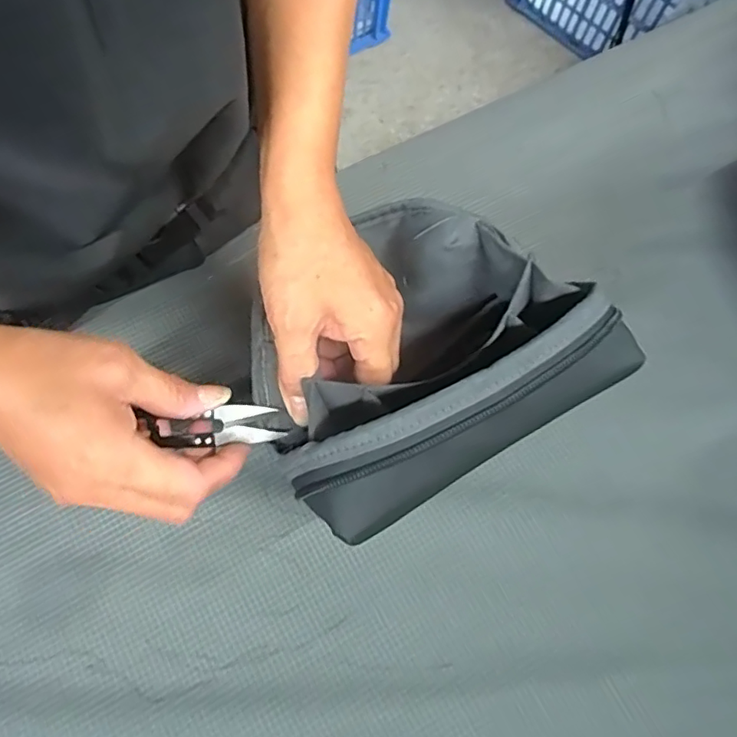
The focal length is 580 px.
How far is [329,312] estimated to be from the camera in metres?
0.257

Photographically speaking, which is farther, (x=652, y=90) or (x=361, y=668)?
(x=652, y=90)

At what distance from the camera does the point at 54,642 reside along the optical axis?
0.302m

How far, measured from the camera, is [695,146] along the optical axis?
1.464 ft

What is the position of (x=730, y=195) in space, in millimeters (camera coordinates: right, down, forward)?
(261, -127, 426)

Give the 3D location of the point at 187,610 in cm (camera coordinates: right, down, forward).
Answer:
(-9.8, 12.9, 31.2)

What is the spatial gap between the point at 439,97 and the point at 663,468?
4.677ft

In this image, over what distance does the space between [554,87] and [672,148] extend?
0.102 m

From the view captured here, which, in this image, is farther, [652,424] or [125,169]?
[652,424]

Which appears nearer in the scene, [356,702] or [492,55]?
[356,702]

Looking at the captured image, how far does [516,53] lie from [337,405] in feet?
5.629

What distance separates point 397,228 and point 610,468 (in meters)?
0.187

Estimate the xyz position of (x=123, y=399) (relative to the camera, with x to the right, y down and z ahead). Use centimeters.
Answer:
(-10.6, 1.3, 24.2)

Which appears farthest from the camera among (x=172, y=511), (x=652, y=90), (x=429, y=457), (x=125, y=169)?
(x=652, y=90)

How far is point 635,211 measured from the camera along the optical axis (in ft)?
1.405

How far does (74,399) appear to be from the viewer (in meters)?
0.222

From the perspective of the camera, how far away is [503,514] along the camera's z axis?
0.339m

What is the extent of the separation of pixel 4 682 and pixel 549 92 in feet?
1.743

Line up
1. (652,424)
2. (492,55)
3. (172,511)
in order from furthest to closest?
(492,55)
(652,424)
(172,511)

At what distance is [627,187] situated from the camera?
0.433 meters

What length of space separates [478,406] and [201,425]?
14.2 centimetres

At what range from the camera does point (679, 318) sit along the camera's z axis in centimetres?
39.2

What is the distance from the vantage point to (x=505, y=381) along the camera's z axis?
232mm
